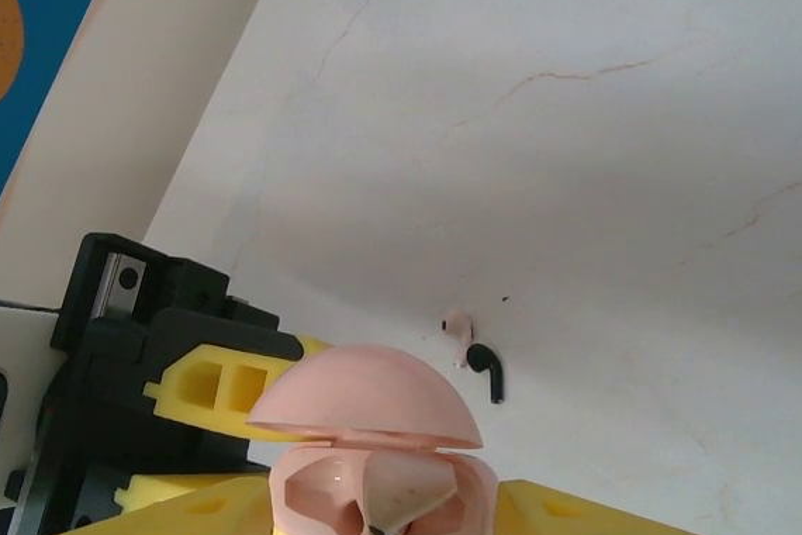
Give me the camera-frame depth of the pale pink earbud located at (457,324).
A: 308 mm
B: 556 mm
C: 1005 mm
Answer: A: 308 mm
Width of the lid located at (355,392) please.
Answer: 18 mm.
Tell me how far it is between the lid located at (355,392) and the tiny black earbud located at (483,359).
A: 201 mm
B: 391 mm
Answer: A: 201 mm
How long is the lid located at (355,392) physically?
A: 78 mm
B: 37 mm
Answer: B: 37 mm
